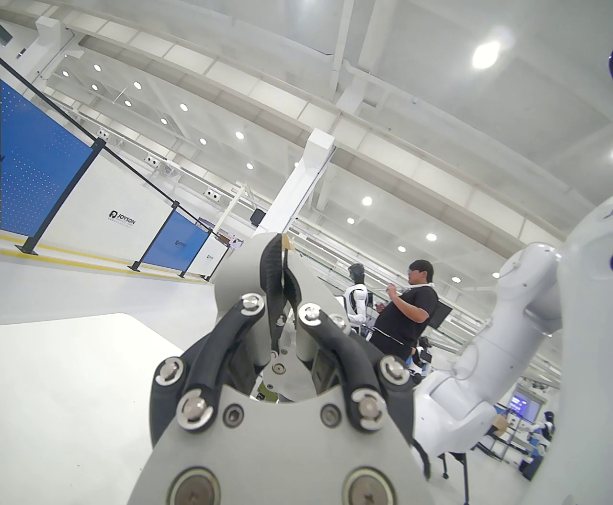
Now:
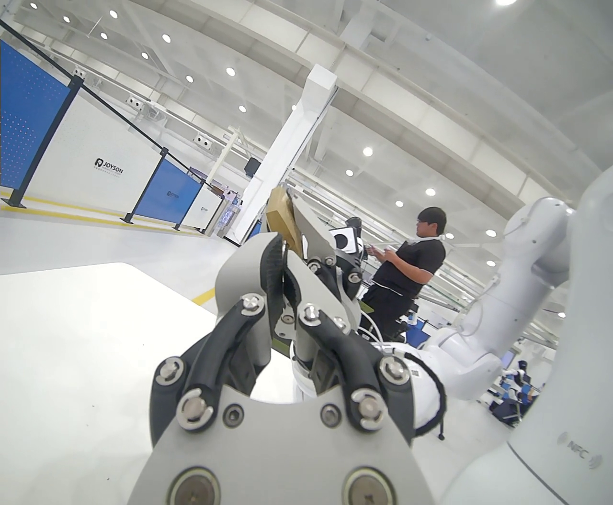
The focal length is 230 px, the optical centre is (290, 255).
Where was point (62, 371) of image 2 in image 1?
[52, 428]
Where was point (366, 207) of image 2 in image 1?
[369, 253]
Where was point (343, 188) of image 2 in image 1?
[345, 235]
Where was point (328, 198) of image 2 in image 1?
[331, 245]
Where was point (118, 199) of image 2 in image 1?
[128, 247]
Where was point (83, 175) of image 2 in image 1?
[96, 225]
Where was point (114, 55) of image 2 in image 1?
[136, 120]
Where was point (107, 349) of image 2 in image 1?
[98, 406]
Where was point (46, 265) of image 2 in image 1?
[50, 312]
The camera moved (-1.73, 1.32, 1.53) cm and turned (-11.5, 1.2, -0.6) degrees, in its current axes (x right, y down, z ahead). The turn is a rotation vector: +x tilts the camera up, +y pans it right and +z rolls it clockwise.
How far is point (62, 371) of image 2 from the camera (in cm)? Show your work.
Same point in image 1: (52, 428)
Lens distortion: too large to triangulate
Depth ≈ 26.7 cm
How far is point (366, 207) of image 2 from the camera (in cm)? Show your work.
Same point in image 1: (369, 253)
Lens distortion: small
Corrected for the turn = (369, 253) rotated by (11.5, -1.2, 0.6) degrees = (366, 207)
Parallax in x = 366 − 366 = 0 px, too small to triangulate
Depth ≈ 709.3 cm
